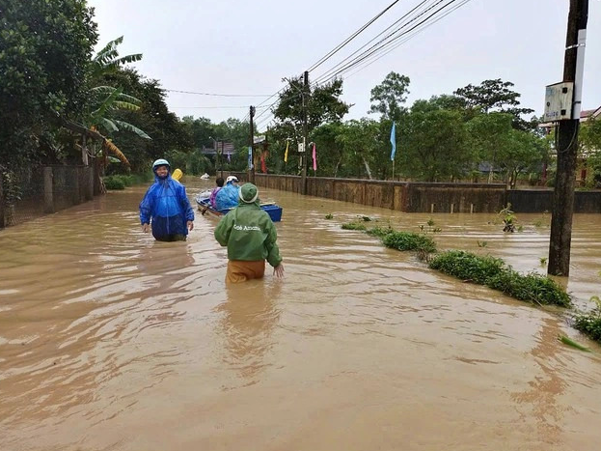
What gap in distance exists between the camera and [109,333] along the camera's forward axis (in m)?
4.65

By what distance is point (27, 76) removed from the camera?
11.3 meters

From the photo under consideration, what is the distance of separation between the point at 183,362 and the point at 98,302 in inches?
89.2

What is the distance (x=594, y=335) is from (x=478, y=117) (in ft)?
93.0

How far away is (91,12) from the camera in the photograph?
570 inches

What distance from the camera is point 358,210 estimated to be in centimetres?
2099

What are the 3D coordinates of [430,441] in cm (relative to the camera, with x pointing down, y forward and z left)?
(128, 287, -77)

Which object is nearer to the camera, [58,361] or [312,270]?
[58,361]

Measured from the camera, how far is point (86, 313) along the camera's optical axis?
17.4 ft

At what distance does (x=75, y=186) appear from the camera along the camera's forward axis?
19.2m

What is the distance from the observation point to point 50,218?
1442 centimetres

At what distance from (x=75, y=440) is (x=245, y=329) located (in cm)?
216

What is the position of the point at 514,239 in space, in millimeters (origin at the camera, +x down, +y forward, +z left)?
(376, 12561, -5571)

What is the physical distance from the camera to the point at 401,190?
2022cm

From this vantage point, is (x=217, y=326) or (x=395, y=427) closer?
(x=395, y=427)

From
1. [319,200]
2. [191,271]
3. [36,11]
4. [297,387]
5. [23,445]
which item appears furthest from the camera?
[319,200]

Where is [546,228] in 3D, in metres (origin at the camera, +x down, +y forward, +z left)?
(0.09, 15.62, -7.96)

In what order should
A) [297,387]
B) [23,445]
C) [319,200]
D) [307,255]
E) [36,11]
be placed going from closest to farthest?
[23,445]
[297,387]
[307,255]
[36,11]
[319,200]

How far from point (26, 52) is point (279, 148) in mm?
33996

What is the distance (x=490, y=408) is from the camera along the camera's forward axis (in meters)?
3.31

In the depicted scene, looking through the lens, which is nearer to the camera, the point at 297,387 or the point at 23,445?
the point at 23,445

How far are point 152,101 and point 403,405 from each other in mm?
42172

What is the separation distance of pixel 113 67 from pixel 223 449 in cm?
2186
